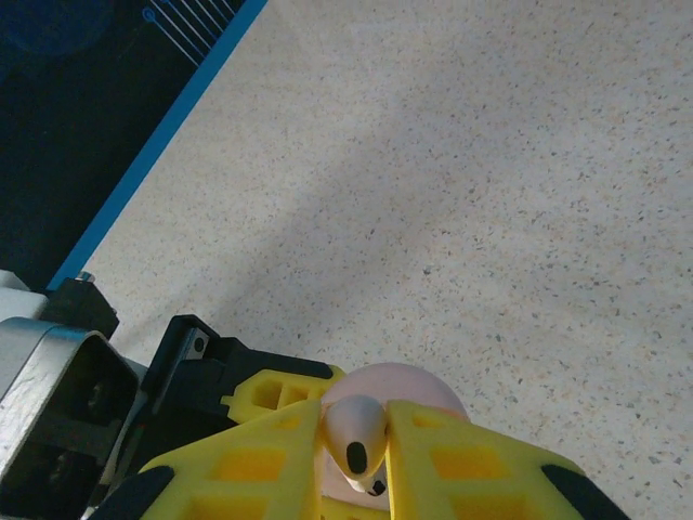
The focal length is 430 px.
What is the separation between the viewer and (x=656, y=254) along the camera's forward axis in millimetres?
248

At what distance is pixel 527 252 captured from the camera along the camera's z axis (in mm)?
286

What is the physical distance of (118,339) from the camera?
1.508ft

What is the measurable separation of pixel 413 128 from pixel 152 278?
0.33 meters

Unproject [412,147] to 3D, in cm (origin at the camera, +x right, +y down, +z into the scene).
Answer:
(5.7, -10.3, 37.6)

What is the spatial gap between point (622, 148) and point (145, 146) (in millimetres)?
632

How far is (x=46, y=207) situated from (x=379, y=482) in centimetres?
65.0

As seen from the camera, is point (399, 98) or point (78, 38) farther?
point (78, 38)

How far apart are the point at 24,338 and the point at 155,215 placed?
47.4cm

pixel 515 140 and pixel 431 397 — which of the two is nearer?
pixel 431 397

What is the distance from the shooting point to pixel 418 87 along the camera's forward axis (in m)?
0.41

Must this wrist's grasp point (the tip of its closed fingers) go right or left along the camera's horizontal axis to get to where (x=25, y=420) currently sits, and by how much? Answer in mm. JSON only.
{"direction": "left", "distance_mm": 70}

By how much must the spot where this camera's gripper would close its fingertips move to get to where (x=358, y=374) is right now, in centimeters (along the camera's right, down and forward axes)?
(0.2, -0.1, 3.8)

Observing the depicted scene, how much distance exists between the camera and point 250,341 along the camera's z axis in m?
0.37

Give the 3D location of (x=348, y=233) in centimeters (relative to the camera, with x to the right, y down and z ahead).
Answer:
(0.0, -2.7, 36.8)

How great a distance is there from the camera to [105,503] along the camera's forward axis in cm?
5.5

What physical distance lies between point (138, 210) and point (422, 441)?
580mm

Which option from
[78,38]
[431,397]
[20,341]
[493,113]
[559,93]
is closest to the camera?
[20,341]

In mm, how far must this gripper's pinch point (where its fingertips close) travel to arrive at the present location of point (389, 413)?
13

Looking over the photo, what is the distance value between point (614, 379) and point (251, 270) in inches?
11.88

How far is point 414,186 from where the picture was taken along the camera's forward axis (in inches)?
14.02

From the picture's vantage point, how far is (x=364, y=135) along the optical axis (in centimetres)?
41.3

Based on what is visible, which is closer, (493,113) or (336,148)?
(493,113)

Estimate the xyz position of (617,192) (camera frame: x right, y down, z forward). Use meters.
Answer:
(0.176, -0.047, 0.275)

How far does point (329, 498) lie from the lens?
0.13m

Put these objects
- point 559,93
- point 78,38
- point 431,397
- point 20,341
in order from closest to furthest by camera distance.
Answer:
point 20,341, point 431,397, point 559,93, point 78,38

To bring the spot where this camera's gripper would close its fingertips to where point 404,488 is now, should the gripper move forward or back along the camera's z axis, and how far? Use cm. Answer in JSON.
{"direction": "back", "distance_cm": 2.8}
